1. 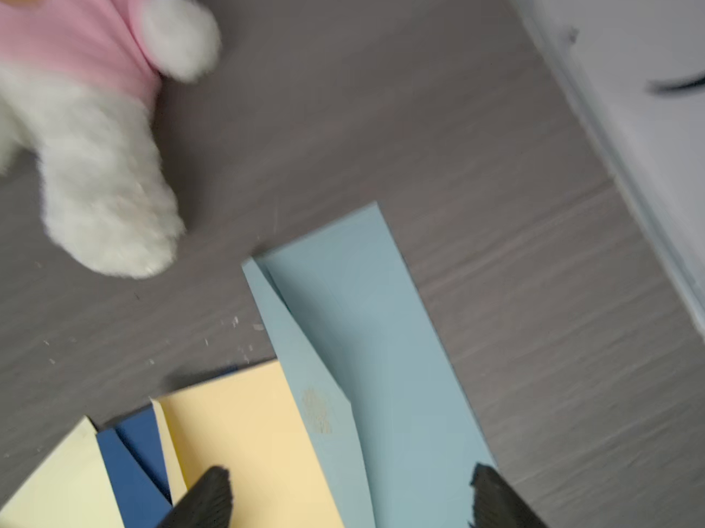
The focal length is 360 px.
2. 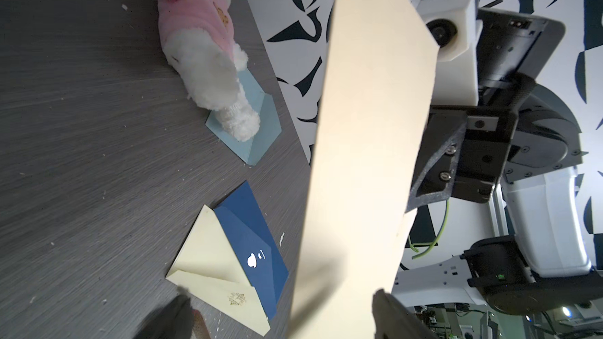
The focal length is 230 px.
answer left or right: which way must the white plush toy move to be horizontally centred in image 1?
Right
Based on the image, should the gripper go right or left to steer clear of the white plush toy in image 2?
Right
